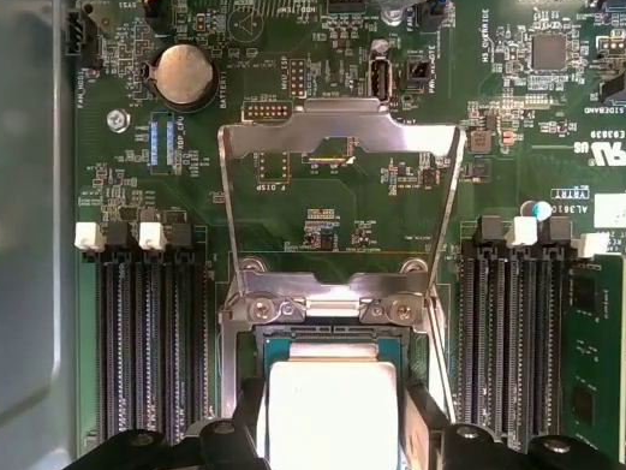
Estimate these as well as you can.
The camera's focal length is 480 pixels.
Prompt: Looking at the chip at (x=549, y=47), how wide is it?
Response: Roughly 0.011m.

